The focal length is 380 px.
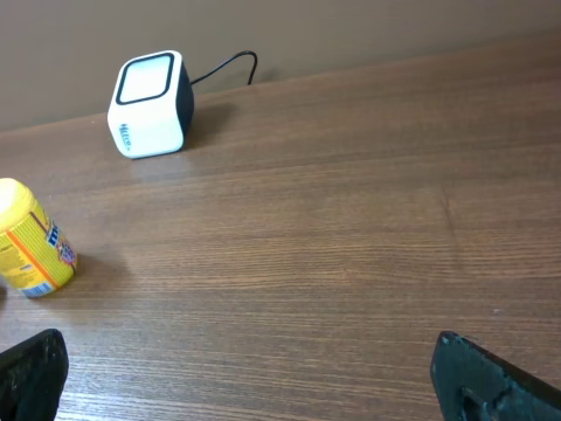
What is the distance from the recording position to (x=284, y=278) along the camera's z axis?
0.279 meters

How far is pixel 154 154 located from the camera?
0.460 m

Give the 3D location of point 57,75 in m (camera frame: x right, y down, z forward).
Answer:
(-0.371, -0.225, 0.600)

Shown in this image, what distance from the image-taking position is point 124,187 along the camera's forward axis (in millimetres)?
419

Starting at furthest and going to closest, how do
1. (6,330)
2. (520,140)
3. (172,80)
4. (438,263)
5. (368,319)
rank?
1. (172,80)
2. (520,140)
3. (6,330)
4. (438,263)
5. (368,319)

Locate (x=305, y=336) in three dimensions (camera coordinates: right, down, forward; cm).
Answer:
(1.5, 7.9, 24.1)

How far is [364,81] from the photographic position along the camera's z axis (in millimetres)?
504

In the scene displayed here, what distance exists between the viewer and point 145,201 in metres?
0.390

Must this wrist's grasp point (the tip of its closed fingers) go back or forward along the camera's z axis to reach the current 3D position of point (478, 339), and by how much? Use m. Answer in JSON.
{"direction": "forward", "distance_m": 0.127}

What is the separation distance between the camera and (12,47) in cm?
57.3

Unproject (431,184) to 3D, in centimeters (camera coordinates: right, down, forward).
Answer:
(12.6, -2.2, 32.8)

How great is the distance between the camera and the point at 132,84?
1.496ft

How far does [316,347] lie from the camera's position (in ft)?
0.768

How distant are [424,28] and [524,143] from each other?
261mm

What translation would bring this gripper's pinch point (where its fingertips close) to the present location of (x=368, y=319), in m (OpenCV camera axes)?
(0.063, 0.034, 0.148)

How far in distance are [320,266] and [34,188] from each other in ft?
1.305

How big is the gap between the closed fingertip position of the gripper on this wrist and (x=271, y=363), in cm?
14.9

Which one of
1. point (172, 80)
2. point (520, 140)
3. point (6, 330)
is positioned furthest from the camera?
point (172, 80)

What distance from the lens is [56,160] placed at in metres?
0.512

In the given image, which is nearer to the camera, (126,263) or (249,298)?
(249,298)

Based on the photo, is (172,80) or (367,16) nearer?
(172,80)

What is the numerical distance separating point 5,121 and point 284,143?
22.70 inches

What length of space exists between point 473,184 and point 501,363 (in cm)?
27.0

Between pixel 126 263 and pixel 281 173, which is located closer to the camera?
pixel 126 263

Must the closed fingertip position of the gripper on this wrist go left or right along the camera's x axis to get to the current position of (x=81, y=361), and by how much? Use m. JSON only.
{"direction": "left", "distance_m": 0.132}

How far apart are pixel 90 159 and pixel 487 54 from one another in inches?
20.92

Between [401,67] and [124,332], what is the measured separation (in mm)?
463
